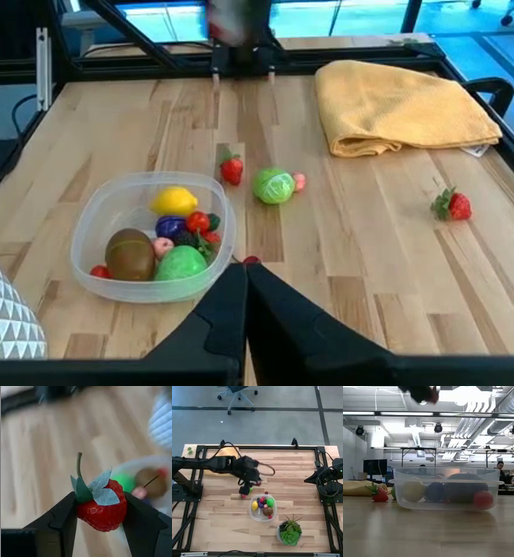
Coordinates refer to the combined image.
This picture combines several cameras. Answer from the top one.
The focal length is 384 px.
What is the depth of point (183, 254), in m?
0.385
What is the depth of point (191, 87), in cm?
72.3
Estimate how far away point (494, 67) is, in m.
2.561
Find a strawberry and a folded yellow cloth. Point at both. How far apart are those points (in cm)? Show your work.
Strawberry: pixel (230, 169), depth ≈ 50.9 cm
Folded yellow cloth: pixel (404, 106), depth ≈ 56.1 cm
Gap across the image ≈ 27.8 cm
Depth gap = 56.1 - 50.9 = 5.2 cm
Total distance = √(gap across the image² + depth gap²) = √(27.8² + 5.2²) = 28.3 cm
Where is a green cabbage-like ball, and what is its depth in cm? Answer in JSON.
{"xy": [274, 186], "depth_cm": 46.4}
